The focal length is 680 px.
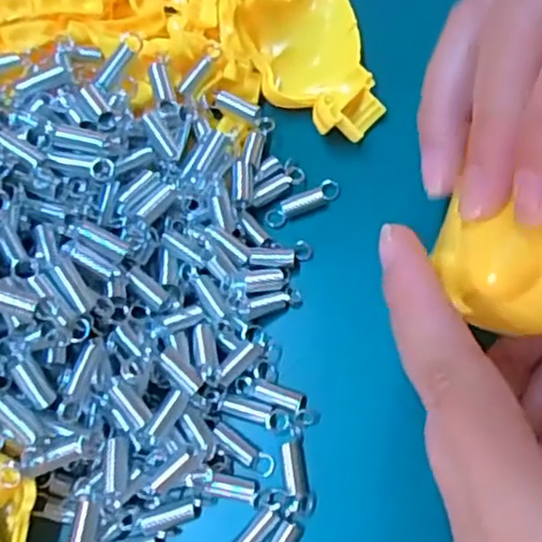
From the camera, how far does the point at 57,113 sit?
225mm

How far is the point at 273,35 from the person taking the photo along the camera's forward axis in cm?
25.3

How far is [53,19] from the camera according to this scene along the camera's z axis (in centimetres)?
24.1

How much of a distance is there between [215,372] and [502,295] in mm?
95

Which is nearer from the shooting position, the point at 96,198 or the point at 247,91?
the point at 96,198

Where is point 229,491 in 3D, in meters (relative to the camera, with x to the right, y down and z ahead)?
(-0.012, 0.068, 0.217)

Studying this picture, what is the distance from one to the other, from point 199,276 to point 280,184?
0.150 ft

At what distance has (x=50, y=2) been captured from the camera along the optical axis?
0.242 meters

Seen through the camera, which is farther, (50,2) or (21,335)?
(50,2)

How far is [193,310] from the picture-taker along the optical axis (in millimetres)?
228

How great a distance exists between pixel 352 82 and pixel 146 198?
9.0 cm

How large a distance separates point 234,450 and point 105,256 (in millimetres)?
73

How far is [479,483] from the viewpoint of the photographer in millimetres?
162

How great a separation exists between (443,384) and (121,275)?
0.348 ft

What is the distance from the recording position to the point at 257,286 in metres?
0.230

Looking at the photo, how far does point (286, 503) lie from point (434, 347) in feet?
0.258

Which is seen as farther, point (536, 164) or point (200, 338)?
point (200, 338)

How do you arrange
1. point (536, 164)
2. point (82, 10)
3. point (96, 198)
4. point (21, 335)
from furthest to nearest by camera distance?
point (82, 10) > point (96, 198) > point (21, 335) > point (536, 164)

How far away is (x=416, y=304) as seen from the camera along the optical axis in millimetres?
175

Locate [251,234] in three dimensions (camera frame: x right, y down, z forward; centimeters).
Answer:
(-0.6, -1.3, 23.9)

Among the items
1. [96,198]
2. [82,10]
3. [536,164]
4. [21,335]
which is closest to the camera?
[536,164]

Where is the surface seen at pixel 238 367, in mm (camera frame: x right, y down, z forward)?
(-10, 31, 222)

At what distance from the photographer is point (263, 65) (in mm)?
248
